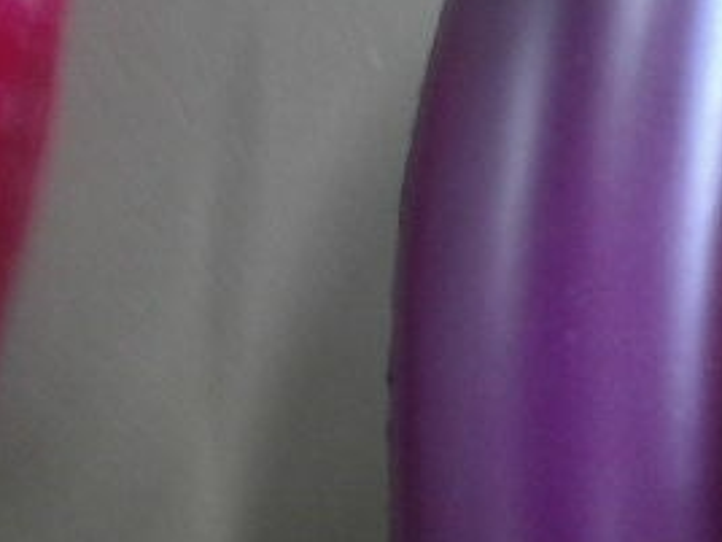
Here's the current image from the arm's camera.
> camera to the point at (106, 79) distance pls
194 millimetres
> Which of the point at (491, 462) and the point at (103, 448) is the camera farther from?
the point at (103, 448)
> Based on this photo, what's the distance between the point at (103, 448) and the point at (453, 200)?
94 millimetres
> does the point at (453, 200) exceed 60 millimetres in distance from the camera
yes
